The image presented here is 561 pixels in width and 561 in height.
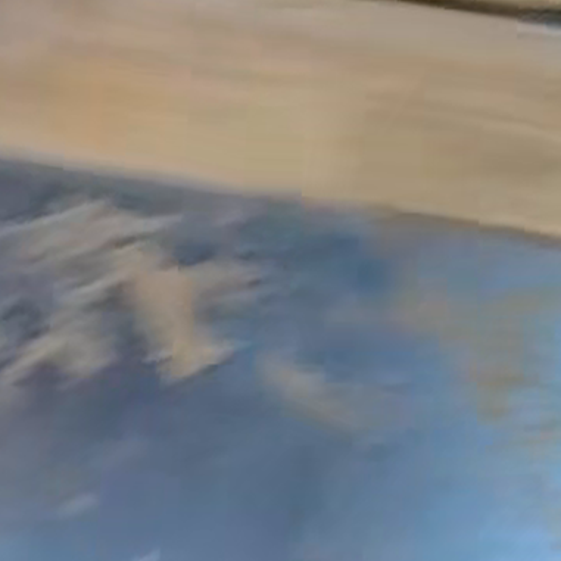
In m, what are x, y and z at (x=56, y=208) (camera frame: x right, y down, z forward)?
(-0.130, -0.042, 0.687)

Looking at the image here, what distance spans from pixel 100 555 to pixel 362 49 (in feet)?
1.012

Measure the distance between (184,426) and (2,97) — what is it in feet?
0.722

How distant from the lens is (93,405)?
2.127 feet

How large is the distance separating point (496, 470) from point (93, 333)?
0.233 metres

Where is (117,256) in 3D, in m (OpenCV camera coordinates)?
(-0.093, -0.014, 0.677)

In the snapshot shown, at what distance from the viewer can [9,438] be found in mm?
642

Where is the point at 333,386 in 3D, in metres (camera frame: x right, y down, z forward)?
(0.029, 0.057, 0.644)

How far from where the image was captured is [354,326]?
0.658 meters

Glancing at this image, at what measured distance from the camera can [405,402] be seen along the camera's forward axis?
636mm

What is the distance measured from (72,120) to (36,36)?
0.052 m

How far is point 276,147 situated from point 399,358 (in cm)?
14.1

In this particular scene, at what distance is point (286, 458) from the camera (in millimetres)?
630

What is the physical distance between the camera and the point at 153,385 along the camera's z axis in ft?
2.139

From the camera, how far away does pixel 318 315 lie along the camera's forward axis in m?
0.660

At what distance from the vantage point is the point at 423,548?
1.988 feet

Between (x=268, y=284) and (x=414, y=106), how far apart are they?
0.132m

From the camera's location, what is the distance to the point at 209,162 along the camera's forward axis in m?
0.684
